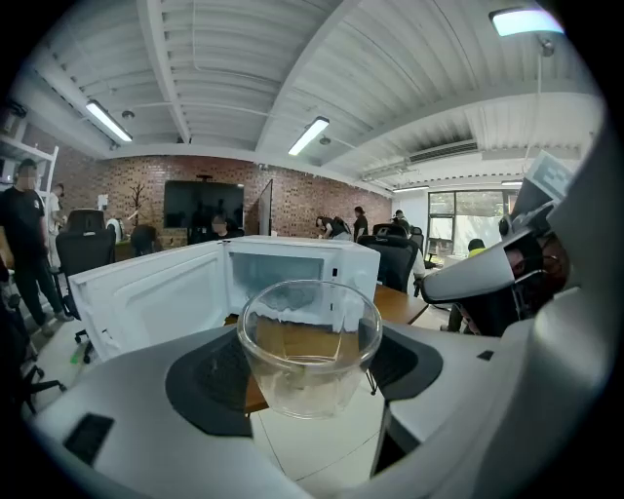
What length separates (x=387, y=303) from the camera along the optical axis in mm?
593

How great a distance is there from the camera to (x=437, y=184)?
382.9cm

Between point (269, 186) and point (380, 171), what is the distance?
3447 mm

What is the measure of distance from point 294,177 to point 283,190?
483 millimetres

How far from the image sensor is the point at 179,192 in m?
1.698

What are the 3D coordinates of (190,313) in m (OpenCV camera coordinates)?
(-0.249, 0.137, 0.241)

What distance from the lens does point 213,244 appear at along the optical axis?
1.102 feet

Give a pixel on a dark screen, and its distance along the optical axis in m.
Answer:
(202,205), 1.913 m

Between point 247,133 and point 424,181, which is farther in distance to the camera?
point 424,181

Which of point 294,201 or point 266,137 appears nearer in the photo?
point 266,137

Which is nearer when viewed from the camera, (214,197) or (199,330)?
(199,330)

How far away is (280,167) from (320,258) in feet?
11.948

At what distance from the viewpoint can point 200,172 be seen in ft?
7.919

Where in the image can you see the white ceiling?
(225,88)

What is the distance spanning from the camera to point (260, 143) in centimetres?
264.7

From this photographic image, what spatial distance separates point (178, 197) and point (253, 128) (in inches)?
74.52

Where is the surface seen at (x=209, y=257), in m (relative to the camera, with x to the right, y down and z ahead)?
(-0.247, 0.024, 0.317)

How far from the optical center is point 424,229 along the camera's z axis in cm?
461.4

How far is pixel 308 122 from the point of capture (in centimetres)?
218.3
